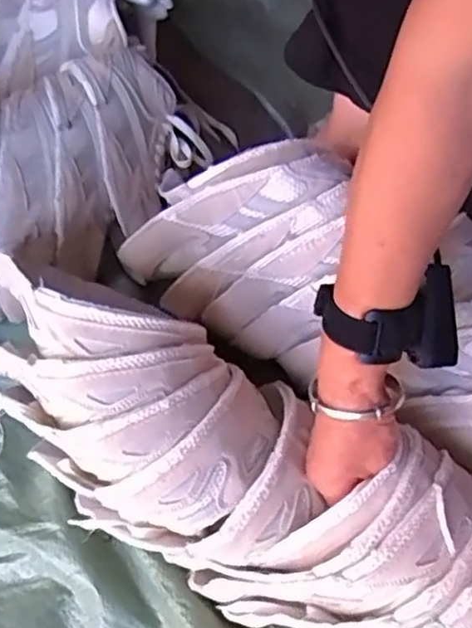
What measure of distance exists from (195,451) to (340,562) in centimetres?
11.9

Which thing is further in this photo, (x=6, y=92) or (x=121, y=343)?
(x=6, y=92)

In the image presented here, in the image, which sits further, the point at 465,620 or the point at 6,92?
the point at 6,92

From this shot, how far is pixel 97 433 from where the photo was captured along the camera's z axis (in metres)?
0.445

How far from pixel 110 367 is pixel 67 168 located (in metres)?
0.258

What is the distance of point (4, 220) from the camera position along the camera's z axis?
62.5 cm

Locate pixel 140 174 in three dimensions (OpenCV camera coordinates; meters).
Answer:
(-0.096, -0.139, 0.673)

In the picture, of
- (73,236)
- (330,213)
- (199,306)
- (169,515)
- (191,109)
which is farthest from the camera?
(191,109)

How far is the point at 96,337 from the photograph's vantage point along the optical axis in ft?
1.484

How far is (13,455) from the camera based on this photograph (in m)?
0.605

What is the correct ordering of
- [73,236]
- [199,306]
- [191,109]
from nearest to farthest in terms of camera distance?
[199,306]
[73,236]
[191,109]

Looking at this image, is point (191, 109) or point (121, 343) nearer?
point (121, 343)

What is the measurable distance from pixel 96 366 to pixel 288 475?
0.498 feet

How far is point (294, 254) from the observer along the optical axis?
20.93 inches

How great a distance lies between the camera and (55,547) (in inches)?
21.80

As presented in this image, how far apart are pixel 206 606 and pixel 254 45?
64.0 cm

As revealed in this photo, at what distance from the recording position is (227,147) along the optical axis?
79.0 cm

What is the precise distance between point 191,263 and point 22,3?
33.8 cm

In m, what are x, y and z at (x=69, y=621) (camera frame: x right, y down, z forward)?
(-0.140, 0.259, 0.548)

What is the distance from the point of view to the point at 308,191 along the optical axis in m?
0.541

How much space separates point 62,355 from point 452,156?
0.923ft

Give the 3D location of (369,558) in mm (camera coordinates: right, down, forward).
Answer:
(86, 158, 416)

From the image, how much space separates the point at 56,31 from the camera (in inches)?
27.50
